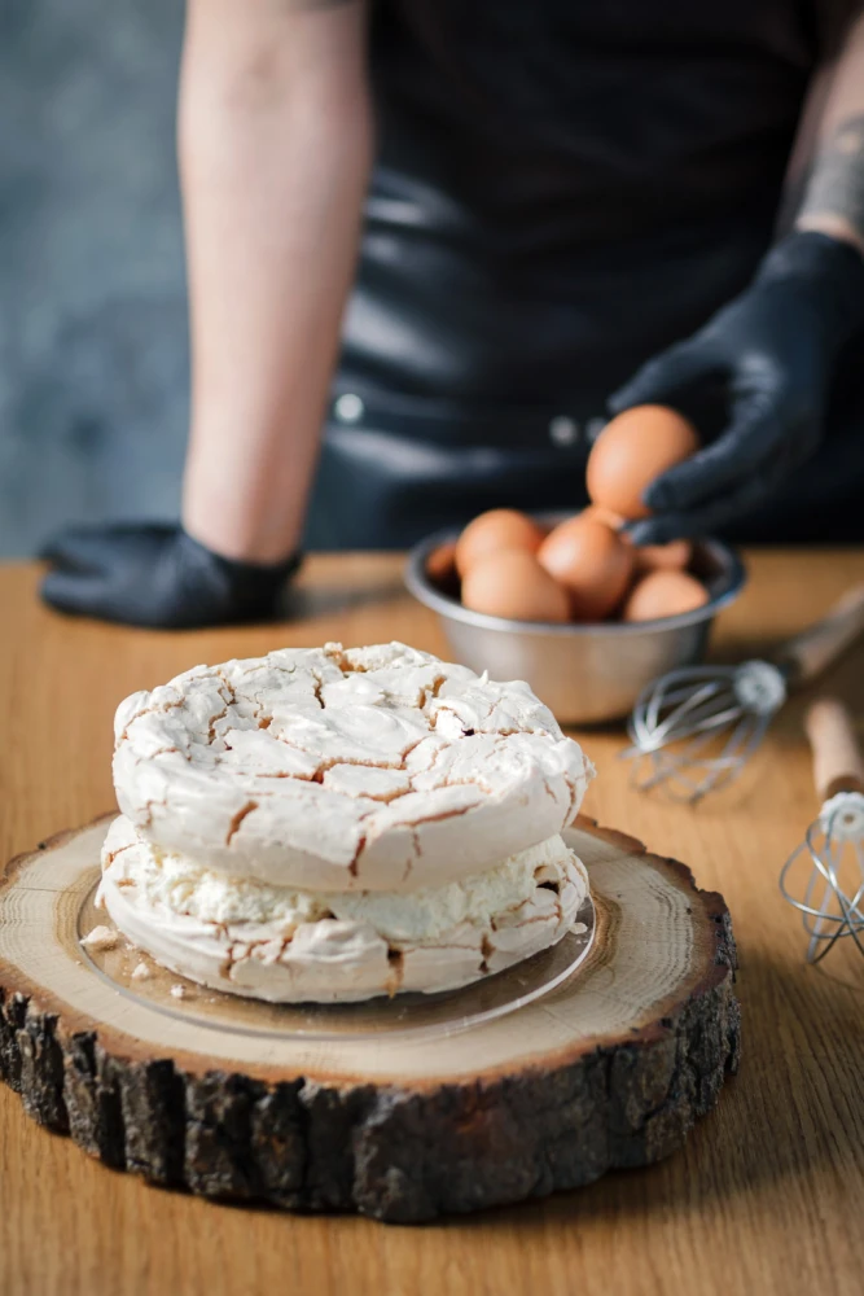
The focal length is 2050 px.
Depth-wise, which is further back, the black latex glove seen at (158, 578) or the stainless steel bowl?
the black latex glove

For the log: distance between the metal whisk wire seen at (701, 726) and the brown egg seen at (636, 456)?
13.9 cm

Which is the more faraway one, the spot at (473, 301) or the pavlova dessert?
the spot at (473, 301)

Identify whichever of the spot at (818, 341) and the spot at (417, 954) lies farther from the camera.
the spot at (818, 341)

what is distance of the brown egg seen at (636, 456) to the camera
96.9 cm

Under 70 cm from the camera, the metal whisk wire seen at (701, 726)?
nope

